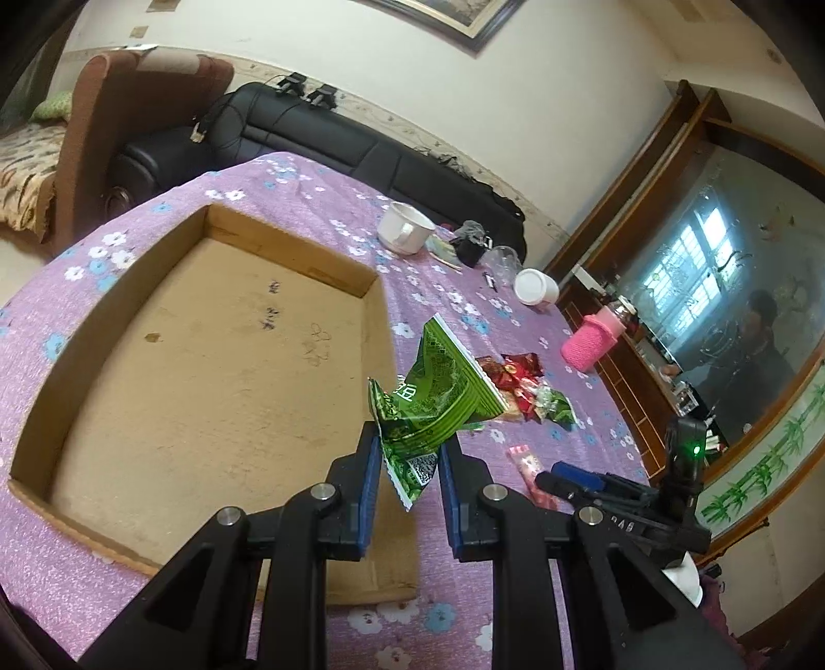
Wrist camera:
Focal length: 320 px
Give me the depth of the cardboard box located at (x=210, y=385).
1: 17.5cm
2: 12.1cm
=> 1
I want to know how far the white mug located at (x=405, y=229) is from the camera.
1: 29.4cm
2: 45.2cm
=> 2
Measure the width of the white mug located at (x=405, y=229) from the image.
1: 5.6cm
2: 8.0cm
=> 2
